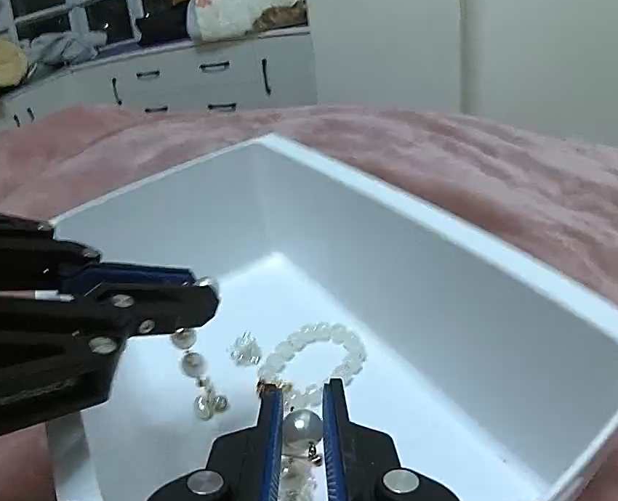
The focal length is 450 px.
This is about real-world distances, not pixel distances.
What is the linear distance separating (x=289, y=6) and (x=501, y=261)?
143.4 centimetres

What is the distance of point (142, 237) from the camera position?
0.299 meters

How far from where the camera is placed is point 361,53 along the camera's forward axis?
103.3 cm

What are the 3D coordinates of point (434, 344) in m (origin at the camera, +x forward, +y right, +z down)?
(0.213, 0.063, 0.046)

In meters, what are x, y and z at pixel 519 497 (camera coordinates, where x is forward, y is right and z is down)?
(0.165, 0.097, 0.112)

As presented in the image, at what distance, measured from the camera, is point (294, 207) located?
303 millimetres

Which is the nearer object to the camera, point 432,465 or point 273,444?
point 273,444

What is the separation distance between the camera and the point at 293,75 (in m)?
1.473

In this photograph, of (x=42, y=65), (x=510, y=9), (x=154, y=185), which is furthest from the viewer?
(x=42, y=65)

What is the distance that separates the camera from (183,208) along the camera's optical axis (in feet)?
1.009

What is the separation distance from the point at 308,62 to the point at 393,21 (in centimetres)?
51.2

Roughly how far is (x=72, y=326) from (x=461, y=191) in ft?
1.021

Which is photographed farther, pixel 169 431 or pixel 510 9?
pixel 510 9

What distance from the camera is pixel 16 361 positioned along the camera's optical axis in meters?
0.096

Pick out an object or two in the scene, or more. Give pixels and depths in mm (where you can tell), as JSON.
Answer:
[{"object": "white open box", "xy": [617, 393], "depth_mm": 118}, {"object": "white bead bracelet", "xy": [342, 338]}, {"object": "pearl strand", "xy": [191, 361]}]

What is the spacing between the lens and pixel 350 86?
1.099m

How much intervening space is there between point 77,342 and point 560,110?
1192 millimetres

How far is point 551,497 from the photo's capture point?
0.269ft
